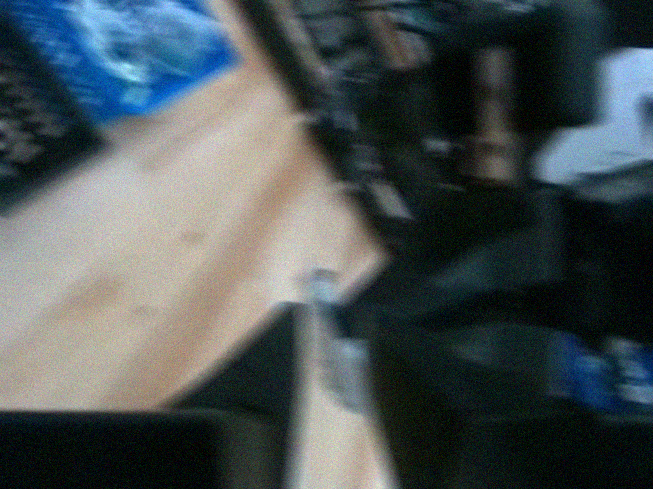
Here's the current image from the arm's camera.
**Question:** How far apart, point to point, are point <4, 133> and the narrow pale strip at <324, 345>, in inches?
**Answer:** approx. 7.2 in

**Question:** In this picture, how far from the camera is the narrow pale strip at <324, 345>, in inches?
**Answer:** approx. 5.6 in

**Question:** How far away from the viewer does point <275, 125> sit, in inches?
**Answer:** approx. 19.5 in

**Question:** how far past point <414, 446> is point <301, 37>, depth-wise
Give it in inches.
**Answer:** approx. 24.2 in

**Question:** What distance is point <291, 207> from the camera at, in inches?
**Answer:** approx. 18.2 in

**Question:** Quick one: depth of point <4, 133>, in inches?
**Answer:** approx. 7.8 in

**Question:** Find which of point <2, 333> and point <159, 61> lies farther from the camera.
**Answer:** point <159, 61>

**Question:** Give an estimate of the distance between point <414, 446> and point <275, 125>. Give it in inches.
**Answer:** approx. 18.2 in

